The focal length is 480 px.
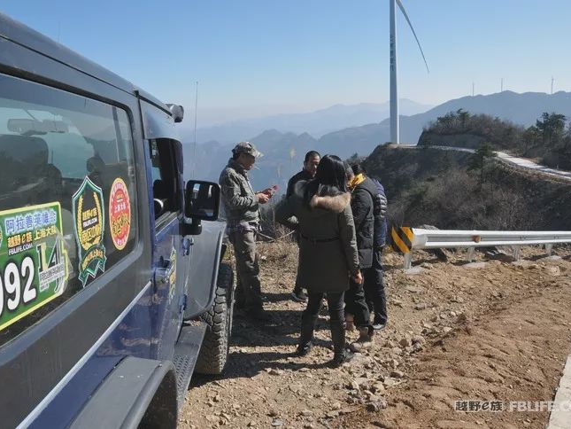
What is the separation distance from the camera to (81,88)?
1.55 metres

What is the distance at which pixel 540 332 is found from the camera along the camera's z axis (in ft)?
16.5

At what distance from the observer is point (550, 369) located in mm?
4199

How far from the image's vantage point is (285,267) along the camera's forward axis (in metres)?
6.88

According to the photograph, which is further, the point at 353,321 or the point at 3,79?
the point at 353,321

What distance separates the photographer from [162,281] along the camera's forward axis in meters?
2.33

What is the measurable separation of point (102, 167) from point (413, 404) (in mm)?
2769

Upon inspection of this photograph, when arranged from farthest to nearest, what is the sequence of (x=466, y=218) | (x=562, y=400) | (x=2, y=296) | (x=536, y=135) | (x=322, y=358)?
(x=536, y=135) → (x=466, y=218) → (x=322, y=358) → (x=562, y=400) → (x=2, y=296)

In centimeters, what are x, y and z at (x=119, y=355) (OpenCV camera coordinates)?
(-60, 51, 175)

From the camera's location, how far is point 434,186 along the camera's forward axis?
4507cm

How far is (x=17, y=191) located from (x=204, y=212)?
70.8 inches

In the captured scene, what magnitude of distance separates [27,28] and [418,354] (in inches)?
167

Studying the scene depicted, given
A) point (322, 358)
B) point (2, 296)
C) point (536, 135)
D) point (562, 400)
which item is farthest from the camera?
point (536, 135)

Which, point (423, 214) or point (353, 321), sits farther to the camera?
point (423, 214)

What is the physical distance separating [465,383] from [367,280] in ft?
4.79

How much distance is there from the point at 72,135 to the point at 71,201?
0.23 meters

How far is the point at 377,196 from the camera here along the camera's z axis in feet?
15.4

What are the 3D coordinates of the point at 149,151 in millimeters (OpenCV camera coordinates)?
(-645, -300, 2299)

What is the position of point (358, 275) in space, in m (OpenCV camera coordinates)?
(0.60, 0.50, 3.96)

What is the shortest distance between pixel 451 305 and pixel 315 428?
329cm

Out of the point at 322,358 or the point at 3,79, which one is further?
the point at 322,358

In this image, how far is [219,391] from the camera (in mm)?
3612

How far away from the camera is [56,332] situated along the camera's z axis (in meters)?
1.29
